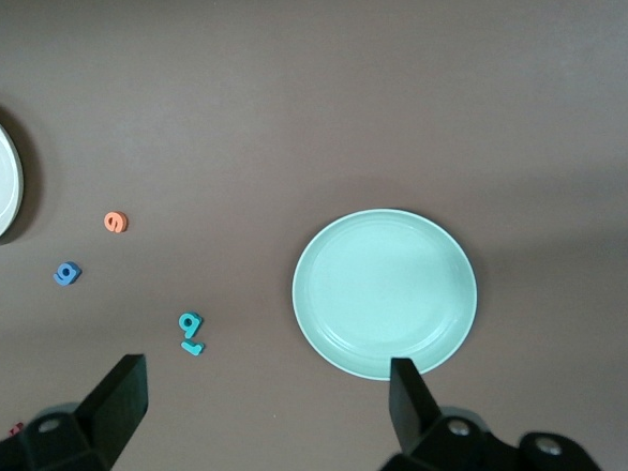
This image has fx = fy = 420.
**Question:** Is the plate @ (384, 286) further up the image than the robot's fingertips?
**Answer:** yes

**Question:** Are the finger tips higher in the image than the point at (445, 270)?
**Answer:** no

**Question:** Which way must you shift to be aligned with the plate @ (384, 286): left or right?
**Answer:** right

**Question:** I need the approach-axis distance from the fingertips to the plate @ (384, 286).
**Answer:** about 303 mm

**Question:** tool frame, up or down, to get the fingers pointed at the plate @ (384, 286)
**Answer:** down

